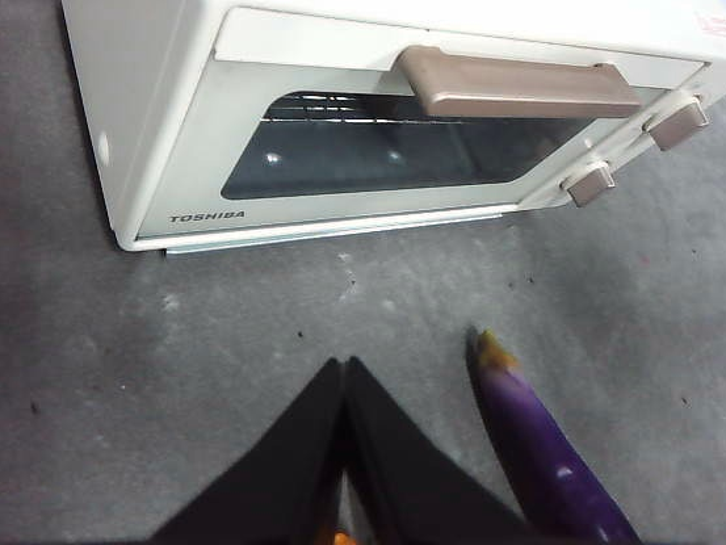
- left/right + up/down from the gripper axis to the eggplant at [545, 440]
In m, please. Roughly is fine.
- Right 0.12 m / down 0.18 m.
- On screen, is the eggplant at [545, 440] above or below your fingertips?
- Below.
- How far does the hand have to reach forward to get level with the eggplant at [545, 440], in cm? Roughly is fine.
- About 19 cm.
